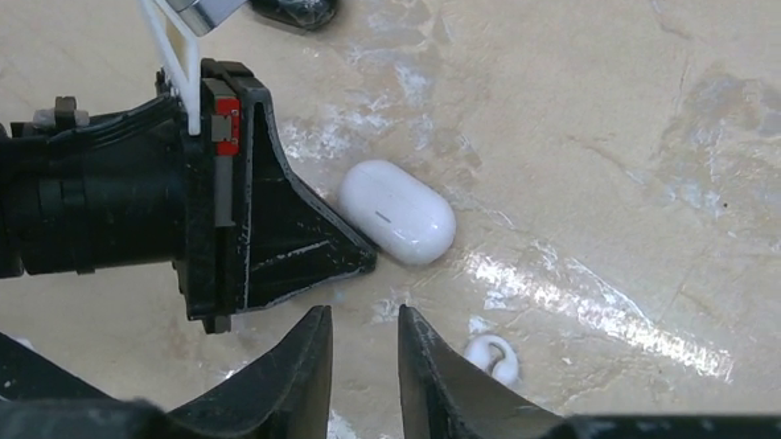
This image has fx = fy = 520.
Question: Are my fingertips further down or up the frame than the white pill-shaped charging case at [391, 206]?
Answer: Down

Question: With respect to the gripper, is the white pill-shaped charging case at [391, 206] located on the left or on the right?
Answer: Right

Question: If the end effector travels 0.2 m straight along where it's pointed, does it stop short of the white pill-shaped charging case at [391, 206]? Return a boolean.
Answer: False

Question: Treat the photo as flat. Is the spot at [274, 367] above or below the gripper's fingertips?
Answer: Below

